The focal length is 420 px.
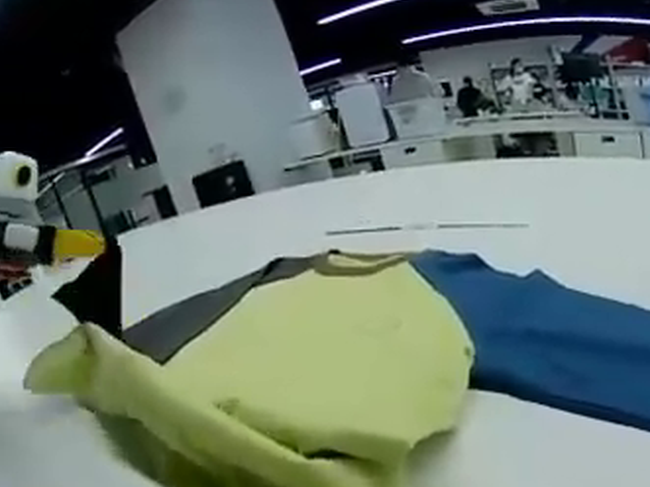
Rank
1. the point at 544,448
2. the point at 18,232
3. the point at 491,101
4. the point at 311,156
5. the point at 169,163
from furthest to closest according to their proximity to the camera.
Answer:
the point at 491,101 > the point at 169,163 > the point at 311,156 > the point at 18,232 > the point at 544,448

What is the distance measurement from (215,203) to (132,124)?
4.634 ft

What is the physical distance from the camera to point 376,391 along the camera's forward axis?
21.6 centimetres

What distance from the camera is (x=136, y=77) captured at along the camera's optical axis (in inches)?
124.60

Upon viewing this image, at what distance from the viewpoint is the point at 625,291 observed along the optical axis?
0.26 meters

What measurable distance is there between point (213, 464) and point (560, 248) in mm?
367

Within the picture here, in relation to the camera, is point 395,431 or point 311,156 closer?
point 395,431

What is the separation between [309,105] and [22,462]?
11.870ft

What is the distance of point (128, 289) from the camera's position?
2.167 feet

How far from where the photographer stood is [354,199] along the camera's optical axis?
84.7 centimetres

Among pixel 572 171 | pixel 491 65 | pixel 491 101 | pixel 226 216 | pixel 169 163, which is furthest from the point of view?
pixel 491 65

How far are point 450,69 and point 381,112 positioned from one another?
426.0 centimetres

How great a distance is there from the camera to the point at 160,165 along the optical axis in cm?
335.2

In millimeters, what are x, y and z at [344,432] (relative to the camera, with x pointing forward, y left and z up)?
(152, -9, -75)

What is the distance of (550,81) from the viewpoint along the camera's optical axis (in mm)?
5100

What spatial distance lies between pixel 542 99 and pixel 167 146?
4.74m

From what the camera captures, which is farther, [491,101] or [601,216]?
[491,101]

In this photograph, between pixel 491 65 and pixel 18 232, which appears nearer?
pixel 18 232

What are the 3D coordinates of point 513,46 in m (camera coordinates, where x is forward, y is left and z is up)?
(5.329, -2.836, 3.155)

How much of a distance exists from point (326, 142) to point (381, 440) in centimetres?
269.5

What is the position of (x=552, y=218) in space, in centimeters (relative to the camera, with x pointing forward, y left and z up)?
(46.4, -28.2, 4.7)

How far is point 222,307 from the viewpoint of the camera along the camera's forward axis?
0.41 m

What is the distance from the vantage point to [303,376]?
25.1 cm
